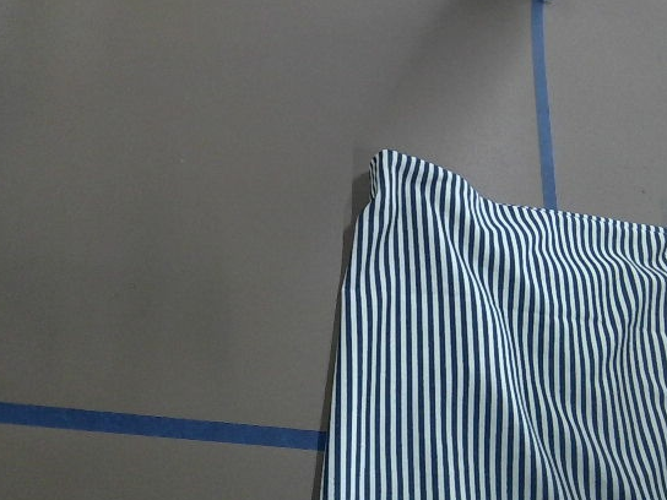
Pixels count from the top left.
Q1. Give me the depth of the point at (168, 261). A rough figure will do.
A1. 32 cm

Q2. Give me the depth of the point at (287, 412). A rough figure will do.
A2. 30 cm

Q3. Give me the depth of the point at (519, 44). A rough figure will do.
A3. 43 cm

Q4. Give me the depth of the point at (10, 27). A rough figure will do.
A4. 35 cm

Q5. Give me the depth of the point at (511, 379). A rough figure will do.
A5. 33 cm

Q6. Give me the depth of the point at (41, 239). A rough figure will do.
A6. 31 cm

